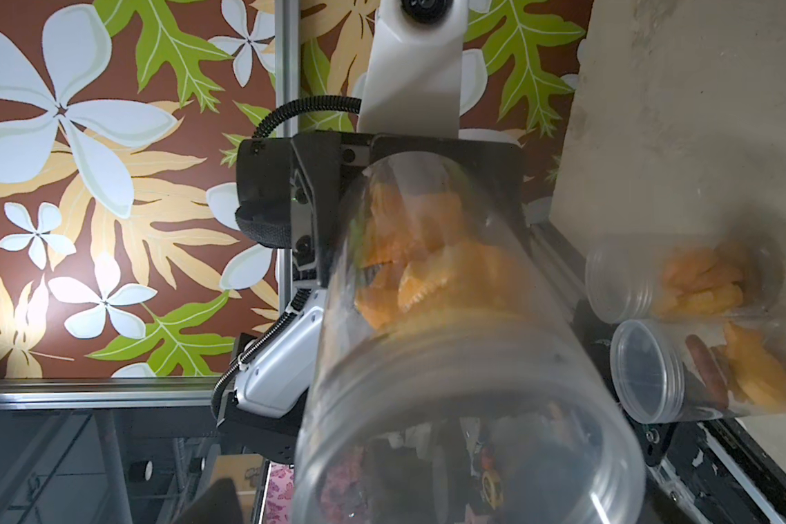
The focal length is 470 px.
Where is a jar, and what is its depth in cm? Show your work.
Pixel: (708, 368)
Opposite edges: (719, 319), (722, 417)
Size in pixels = √((722 - 719)² + (417 - 319)²) = 98 px
Physical size ≈ 6.5 cm
Distance from the camera = focal length · physical size / size in pixels = 470 · 6.5 / 98 = 31.2 cm
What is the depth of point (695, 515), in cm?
41.7
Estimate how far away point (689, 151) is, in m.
0.442
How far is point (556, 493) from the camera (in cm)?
8.2
